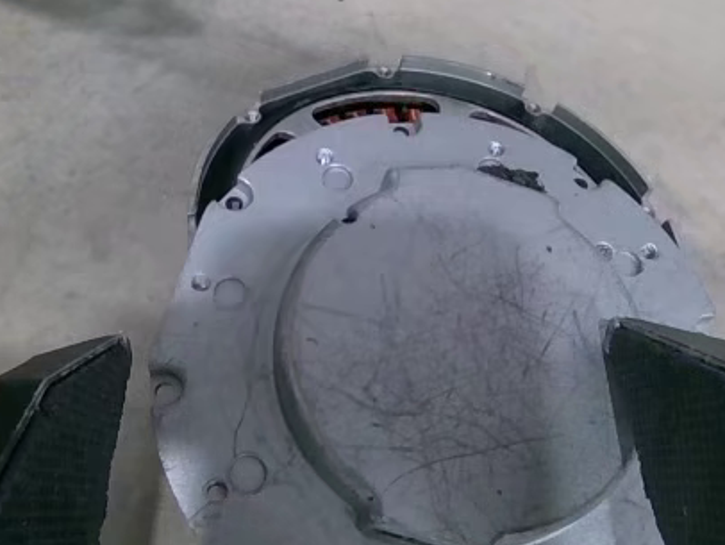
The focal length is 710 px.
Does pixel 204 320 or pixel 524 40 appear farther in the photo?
pixel 524 40

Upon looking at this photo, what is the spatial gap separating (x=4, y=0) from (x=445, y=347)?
0.150 metres

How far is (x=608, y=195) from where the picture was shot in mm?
125

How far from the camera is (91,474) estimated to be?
3.28 inches

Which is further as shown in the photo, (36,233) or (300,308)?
(36,233)

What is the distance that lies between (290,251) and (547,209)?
0.041 meters

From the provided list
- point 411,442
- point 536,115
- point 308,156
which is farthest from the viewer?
point 536,115

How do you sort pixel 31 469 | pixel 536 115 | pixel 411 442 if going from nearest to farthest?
pixel 31 469, pixel 411 442, pixel 536 115

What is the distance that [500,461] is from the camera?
0.094m

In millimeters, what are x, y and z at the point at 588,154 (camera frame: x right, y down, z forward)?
(48, -25, 155)

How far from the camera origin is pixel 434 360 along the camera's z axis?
0.100 metres

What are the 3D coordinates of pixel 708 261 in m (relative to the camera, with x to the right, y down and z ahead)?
(0.079, -0.002, 0.169)

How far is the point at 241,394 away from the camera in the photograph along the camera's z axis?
0.096m

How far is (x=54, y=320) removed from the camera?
0.123m

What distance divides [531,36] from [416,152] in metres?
0.107

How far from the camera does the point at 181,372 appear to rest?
0.316 ft

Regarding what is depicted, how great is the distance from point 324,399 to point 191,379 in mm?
19

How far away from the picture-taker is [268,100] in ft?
0.495

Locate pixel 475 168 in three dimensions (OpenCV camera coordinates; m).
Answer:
(0.019, -0.018, 0.123)

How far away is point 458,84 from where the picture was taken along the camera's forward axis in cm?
15.7

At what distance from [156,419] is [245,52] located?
116 mm

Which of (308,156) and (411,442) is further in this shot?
(308,156)
